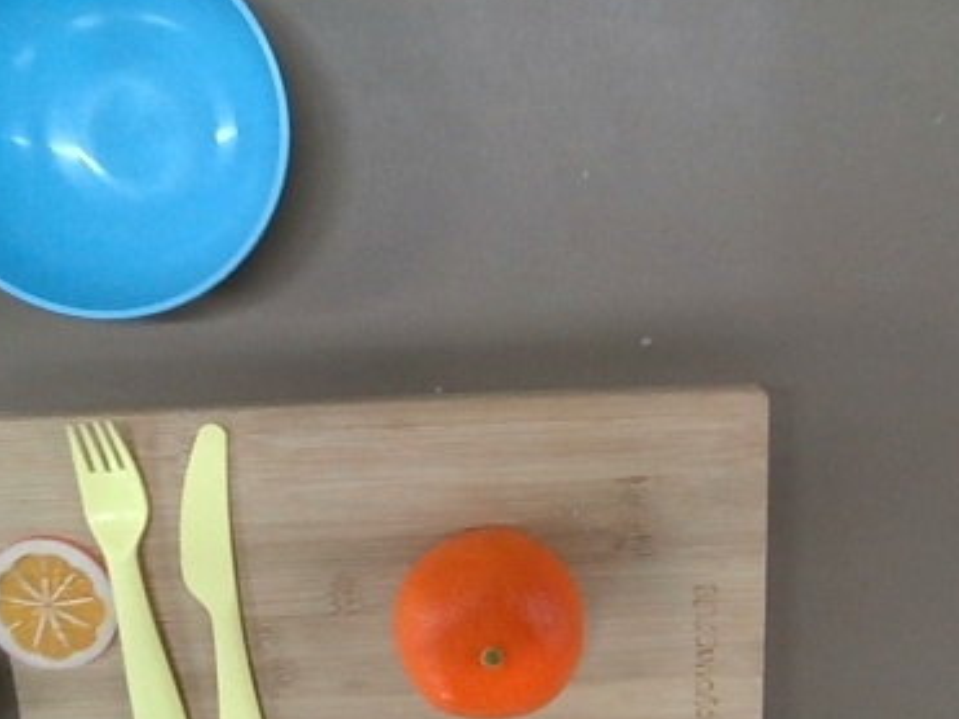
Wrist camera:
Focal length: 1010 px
Looking at the orange seen at (489, 609), how wide is it?
Roughly 7.1 centimetres.
Say the depth of the orange seen at (489, 609).
Roughly 37.1 centimetres.
